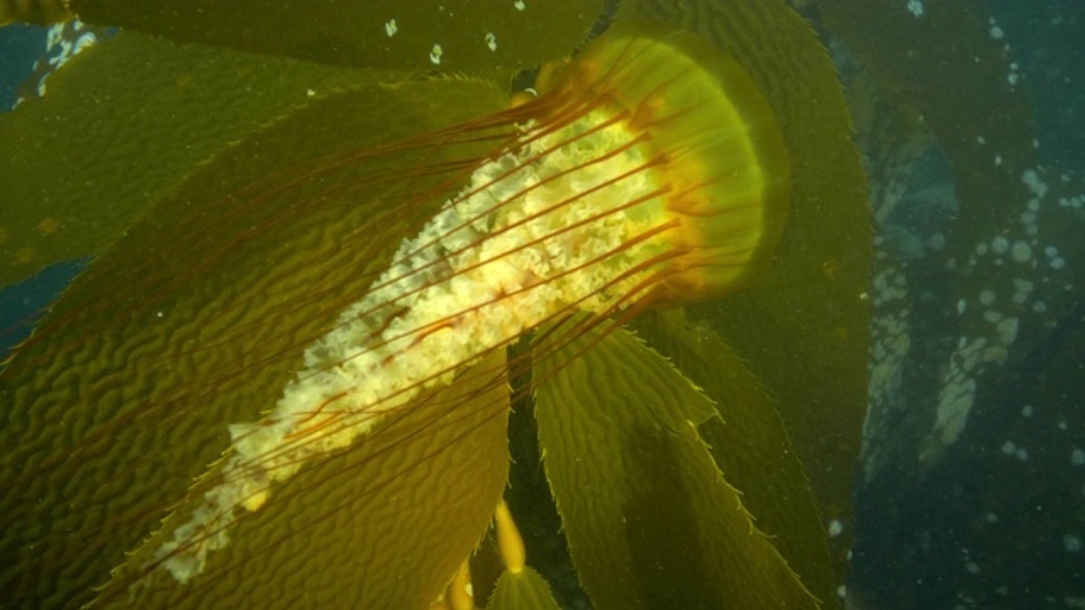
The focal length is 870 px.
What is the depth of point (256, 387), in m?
0.465
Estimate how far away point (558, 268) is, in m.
0.485
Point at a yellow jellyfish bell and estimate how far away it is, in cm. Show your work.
Position in the image: (692, 149)
Endpoints: (624, 27), (756, 275)
Size in the image = √((756 - 624)² + (275 - 27)²) = 281 px
Physical size ≈ 14.7 cm
Depth = focal length · physical size / size in the image = 870 · 14.7 / 281 = 45.5 cm
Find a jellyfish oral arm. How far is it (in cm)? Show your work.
Position in the image: (453, 304)
Endpoints: (158, 553), (641, 151)
Size in the image = √((641 - 158)² + (553 - 151)²) = 628 px
Physical size ≈ 34.6 cm
Depth = focal length · physical size / size in the image = 870 · 34.6 / 628 = 47.9 cm
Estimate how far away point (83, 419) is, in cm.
45.1
